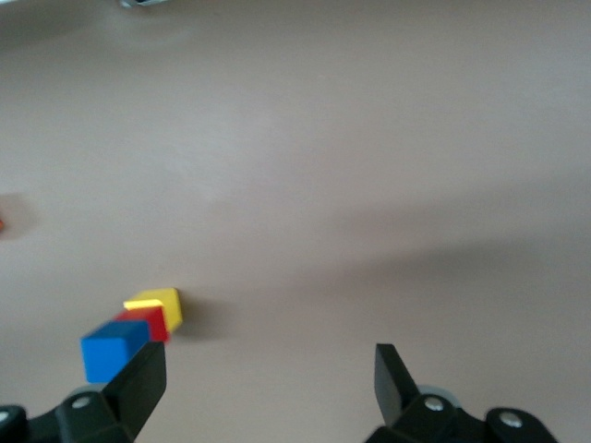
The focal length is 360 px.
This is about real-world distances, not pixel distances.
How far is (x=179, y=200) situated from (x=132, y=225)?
0.258ft

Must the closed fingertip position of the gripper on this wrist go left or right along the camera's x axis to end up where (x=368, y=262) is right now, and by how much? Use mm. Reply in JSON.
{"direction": "right", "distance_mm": 104}

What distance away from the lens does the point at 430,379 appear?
0.485m

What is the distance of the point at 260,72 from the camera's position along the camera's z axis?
0.448 metres

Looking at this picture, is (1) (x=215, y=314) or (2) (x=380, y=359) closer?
(2) (x=380, y=359)

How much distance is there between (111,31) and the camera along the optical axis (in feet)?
1.503

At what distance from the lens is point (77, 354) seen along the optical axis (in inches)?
21.06

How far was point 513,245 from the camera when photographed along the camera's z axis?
44.7 cm

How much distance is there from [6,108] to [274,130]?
14.81 inches

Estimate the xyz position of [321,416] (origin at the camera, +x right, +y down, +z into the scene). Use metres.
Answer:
(0.034, 0.278, 0.509)

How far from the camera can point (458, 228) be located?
0.451m

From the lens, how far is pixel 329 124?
0.448 metres

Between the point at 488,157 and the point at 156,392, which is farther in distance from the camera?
the point at 488,157

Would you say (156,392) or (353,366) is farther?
(353,366)

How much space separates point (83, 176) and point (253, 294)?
0.287m

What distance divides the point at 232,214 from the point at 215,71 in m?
0.184

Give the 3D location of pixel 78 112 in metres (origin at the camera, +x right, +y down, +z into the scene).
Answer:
(-0.297, -0.150, 0.479)

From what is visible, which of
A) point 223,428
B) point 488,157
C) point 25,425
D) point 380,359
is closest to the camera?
point 25,425

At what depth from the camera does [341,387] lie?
0.499 metres

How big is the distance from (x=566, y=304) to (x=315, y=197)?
0.349 metres

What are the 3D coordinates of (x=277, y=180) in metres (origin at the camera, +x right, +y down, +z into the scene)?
(-0.026, -0.055, 0.465)

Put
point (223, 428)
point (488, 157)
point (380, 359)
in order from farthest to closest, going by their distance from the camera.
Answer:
point (223, 428)
point (488, 157)
point (380, 359)

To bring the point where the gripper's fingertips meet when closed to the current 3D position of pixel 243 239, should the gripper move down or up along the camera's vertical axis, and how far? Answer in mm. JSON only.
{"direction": "up", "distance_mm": 37}

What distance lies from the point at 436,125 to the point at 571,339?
0.328 metres

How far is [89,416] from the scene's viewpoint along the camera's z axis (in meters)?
0.100

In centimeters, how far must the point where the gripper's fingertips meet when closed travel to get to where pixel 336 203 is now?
31.6

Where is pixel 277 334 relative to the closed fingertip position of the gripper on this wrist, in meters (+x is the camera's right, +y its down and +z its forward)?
(-0.018, 0.096, 0.334)
